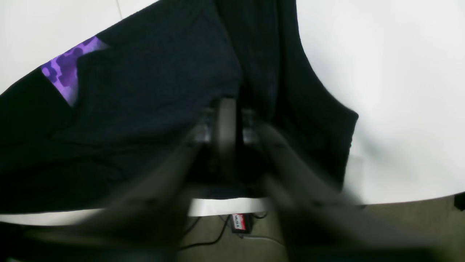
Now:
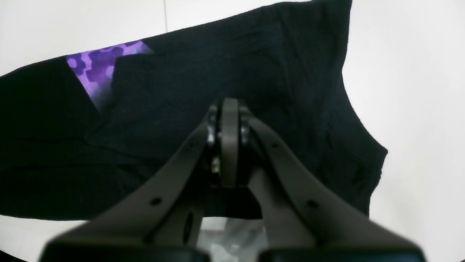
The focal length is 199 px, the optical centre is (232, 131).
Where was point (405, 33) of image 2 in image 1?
out of view
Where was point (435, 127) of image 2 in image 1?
[421, 19]
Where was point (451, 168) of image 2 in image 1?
[446, 66]
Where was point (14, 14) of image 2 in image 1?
out of view
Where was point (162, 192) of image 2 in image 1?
on the gripper
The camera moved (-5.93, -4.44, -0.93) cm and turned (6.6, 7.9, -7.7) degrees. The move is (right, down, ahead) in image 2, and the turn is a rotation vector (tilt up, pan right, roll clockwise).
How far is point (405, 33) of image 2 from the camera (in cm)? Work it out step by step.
In image 1: out of view, so can't triangulate
Depth ≈ 18.4 cm
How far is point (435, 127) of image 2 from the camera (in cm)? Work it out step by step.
In image 1: (421, 19)
Lens distortion: small
With the camera's turn undone = (421, 19) rotated by (-6.6, -7.9, 7.7) degrees = (377, 78)
Disparity in x = 377 - 435 = -58 px
Pixels from centre = 377 - 232 = 145 px
Depth = (focal length * move right - pixels from centre * move ahead) / disparity = (199 * (-5.93) - 145 * (-0.93)) / (-58) = (-1180.07 - (-134.85)) / (-58) = -1045.22 / (-58) = 18.0 cm
